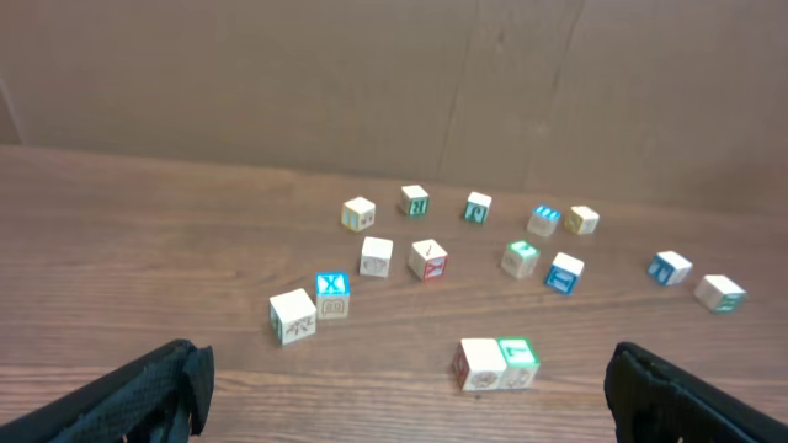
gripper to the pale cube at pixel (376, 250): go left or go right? left
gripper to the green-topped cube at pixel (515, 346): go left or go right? right
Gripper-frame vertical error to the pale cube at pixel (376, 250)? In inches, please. 5.5 inches down
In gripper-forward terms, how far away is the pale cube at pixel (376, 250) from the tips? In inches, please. approx. 11.6 inches
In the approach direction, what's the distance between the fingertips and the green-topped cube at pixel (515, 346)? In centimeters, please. approx. 18.3 centimeters
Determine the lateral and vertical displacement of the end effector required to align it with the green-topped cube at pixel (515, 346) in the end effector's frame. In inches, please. 4.0 inches to the right, 6.5 inches down
